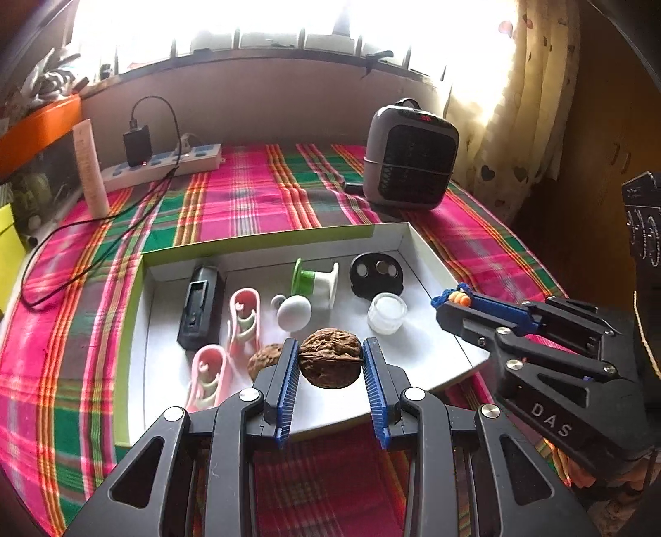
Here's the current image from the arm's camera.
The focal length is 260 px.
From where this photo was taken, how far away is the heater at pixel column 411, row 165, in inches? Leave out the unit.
10.7
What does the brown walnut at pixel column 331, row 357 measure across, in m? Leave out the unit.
0.028
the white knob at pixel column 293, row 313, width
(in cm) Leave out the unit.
2.4
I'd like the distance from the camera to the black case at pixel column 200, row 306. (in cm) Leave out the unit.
15.2
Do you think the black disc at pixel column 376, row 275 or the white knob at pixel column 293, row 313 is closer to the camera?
white knob
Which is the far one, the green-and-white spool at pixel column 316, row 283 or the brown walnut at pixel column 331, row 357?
green-and-white spool
